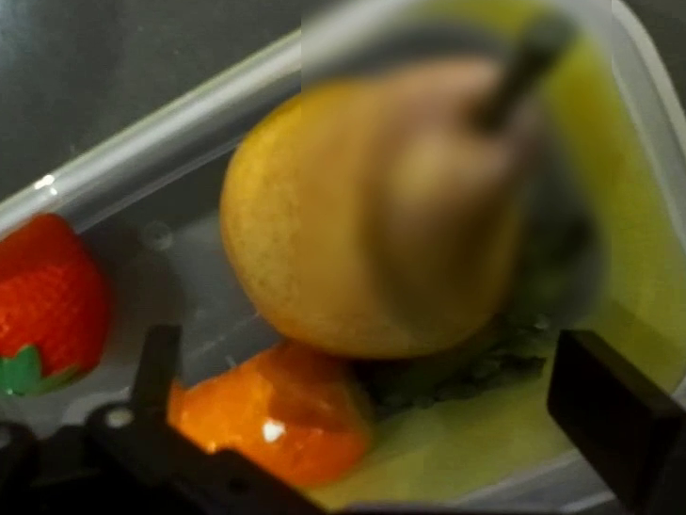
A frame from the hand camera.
- For this image, determine the depth of the point at <677, 73>.
A: 13.3 cm B: 19.6 cm
- B
- What's the length of the vector from the glossy orange carrot at <285, 403> to the point at <192, 230>?
A: 3.8 cm B: 6.3 cm
- B
- How far from the camera would you say the point at <192, 230> is?
A: 20.4 cm B: 42.2 cm
- A
- What's the distance to the glossy orange carrot at <285, 403> from the camera position?
A: 17.3 cm B: 155.3 cm C: 74.6 cm D: 35.9 cm
- A
- At what distance from the camera does the point at <136, 215> appear?
A: 13.7 cm B: 20.3 cm
- B
- Estimate depth: the point at <249, 328>.
A: 12.5 cm B: 21.2 cm C: 4.4 cm D: 7.4 cm
- B
